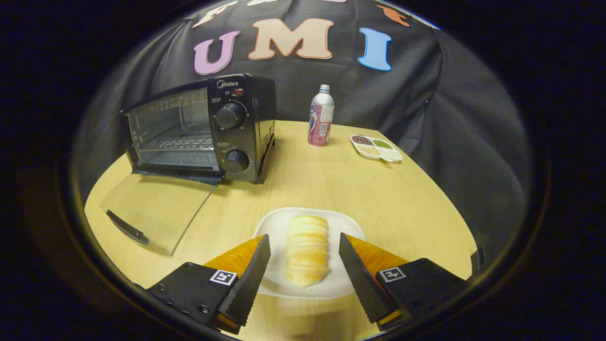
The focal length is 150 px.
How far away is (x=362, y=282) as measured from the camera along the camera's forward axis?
0.072m

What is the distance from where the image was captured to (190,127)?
1.169ft

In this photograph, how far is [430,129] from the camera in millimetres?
598

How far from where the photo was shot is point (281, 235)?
0.604 ft

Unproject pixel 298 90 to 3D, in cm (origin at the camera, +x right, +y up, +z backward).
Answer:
(-3.7, 42.0, -56.2)

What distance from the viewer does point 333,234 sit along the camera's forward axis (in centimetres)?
18.9

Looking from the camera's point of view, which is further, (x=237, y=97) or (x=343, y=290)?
(x=237, y=97)

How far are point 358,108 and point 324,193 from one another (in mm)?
556

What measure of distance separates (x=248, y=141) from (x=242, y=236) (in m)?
0.150

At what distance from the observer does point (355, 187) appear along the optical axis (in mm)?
298

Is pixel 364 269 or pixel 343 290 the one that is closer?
pixel 364 269

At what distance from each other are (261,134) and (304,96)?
474mm

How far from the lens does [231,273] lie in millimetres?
67

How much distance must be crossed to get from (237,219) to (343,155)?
0.326m

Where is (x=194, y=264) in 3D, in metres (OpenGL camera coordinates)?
(-0.072, -0.065, -0.063)

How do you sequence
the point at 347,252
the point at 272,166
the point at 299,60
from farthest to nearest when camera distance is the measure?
1. the point at 299,60
2. the point at 272,166
3. the point at 347,252

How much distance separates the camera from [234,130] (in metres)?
0.186

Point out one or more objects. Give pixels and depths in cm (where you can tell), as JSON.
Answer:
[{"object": "white plate", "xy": [346, 222], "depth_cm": 20.2}, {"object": "table", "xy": [293, 184], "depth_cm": 28.9}, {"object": "black toaster oven", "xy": [201, 129], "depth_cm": 36.7}, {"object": "wire rack", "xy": [182, 142]}, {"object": "pale ridged bread roll", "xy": [307, 250], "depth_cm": 14.9}]
